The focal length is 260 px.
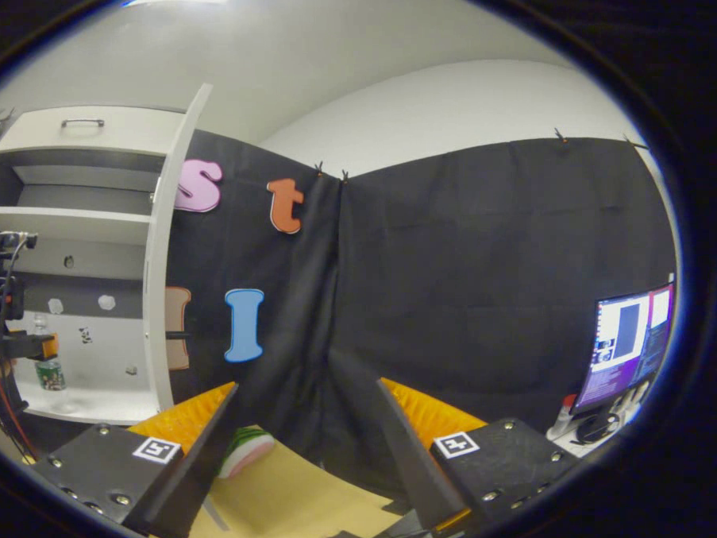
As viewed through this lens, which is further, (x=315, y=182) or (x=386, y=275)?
(x=315, y=182)

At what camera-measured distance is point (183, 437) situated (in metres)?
0.06

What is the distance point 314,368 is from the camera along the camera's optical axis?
1073 millimetres

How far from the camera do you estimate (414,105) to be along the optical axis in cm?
135.4

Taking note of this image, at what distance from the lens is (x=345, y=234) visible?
4.008 feet

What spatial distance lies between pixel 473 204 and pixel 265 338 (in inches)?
39.87

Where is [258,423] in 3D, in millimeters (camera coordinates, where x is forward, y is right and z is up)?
(830, -386, -755)

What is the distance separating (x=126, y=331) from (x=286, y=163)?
3.431ft

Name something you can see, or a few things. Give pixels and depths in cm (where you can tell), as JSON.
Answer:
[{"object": "round green-and-pink coaster", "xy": [248, 450], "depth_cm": 48.7}, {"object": "wooden table", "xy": [287, 503]}, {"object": "lit monitor", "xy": [628, 337]}, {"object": "bottle", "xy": [50, 375]}]

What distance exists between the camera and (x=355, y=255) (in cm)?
116.4

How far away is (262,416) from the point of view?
2.798 feet

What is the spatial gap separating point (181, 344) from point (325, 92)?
2313mm

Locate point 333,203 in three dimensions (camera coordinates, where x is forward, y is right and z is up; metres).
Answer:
(1.254, -0.120, 0.383)

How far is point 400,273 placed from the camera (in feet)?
3.35

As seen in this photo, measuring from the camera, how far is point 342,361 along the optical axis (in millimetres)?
1070

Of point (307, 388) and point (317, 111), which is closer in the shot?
point (307, 388)

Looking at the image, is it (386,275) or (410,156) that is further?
(410,156)

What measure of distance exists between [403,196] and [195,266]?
907 millimetres
